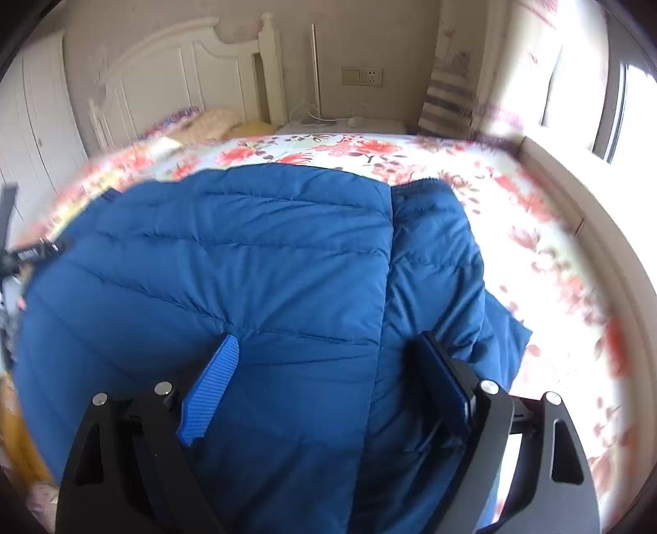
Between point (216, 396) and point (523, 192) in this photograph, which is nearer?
point (216, 396)

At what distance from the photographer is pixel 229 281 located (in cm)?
14.1

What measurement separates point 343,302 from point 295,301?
25 millimetres

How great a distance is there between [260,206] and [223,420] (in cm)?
14.0

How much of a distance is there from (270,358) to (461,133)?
2.760 ft

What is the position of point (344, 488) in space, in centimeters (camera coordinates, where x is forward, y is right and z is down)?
(7.7, 0.7, 9.2)

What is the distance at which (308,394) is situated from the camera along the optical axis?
10.6 cm

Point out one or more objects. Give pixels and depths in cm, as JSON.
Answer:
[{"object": "jacket", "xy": [246, 267], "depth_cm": 14.6}, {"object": "striped curtain", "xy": [452, 94], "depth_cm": 58.4}, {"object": "wall socket", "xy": [364, 77], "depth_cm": 85.0}, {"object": "white headboard", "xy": [177, 82], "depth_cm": 87.0}]

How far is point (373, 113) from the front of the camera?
0.96 metres

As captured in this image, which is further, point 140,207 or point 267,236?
point 140,207

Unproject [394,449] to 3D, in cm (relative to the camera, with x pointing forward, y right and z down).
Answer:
(8.8, 2.9, 7.8)

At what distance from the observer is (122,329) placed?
12.6 centimetres

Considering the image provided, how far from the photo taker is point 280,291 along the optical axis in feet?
0.44

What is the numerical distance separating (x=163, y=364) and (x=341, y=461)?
0.11 meters

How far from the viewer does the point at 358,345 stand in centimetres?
11.8

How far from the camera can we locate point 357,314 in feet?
0.41

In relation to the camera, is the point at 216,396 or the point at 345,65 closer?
the point at 216,396

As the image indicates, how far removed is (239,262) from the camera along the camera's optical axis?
149 mm
